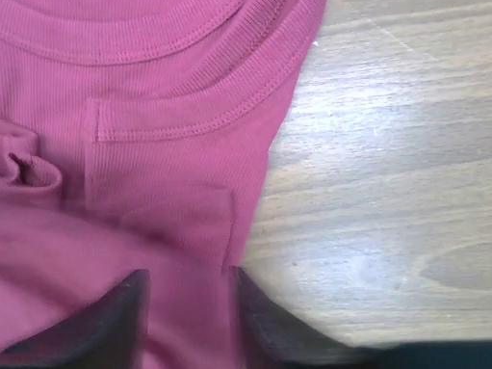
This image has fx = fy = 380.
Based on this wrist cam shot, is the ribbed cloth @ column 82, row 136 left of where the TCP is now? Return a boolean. True
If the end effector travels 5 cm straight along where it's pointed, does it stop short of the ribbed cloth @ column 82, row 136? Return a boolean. True
